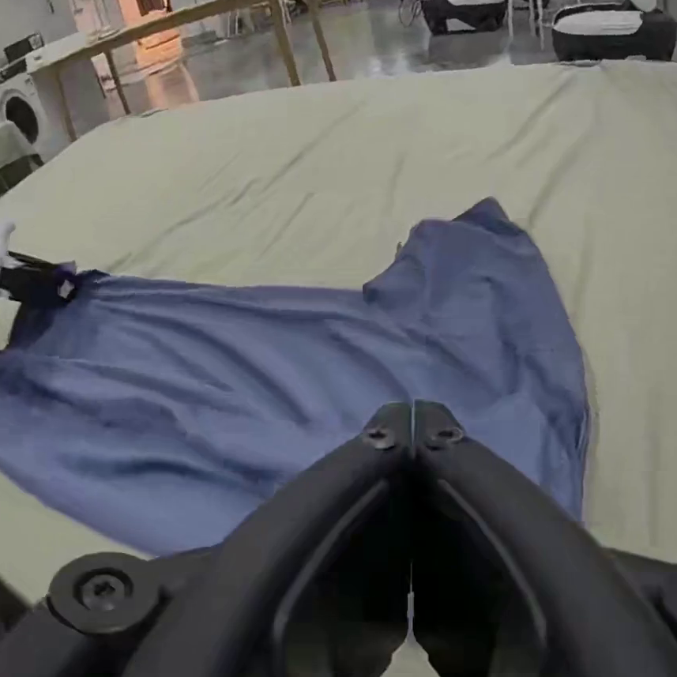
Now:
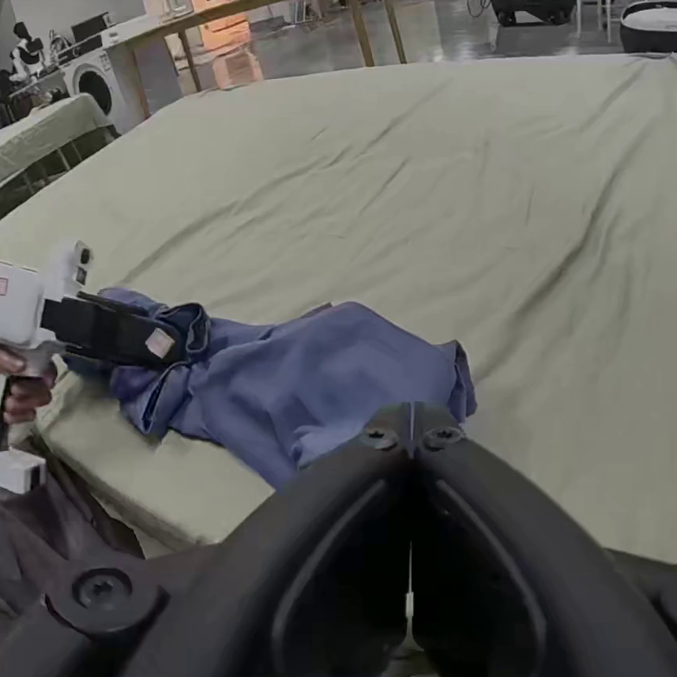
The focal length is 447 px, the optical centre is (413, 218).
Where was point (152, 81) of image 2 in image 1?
[77, 105]
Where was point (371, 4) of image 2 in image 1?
[302, 16]
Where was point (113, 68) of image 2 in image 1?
[38, 92]
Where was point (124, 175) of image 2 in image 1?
[35, 216]
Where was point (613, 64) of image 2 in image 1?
[541, 74]
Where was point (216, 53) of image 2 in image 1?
[149, 70]
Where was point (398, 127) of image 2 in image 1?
[307, 156]
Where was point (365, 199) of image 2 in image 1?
[264, 244]
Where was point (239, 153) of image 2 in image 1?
[145, 190]
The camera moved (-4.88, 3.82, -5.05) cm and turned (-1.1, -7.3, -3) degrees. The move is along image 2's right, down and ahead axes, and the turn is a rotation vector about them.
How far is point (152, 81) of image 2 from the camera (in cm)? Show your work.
Same point in image 1: (77, 105)
Lens distortion: too large to triangulate
Depth by eye ≈ 259.5 cm
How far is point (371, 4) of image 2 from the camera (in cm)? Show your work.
Same point in image 1: (302, 16)
Lens distortion: too large to triangulate
Depth by eye ≈ 679.4 cm
